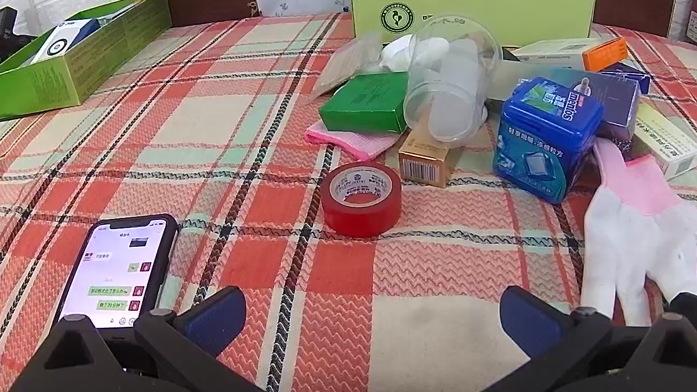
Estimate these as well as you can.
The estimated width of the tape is 1.8 in.
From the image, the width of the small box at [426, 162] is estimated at 1.4 in.
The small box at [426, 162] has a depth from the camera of 9.5 in.
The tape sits 8.9 in from the camera.
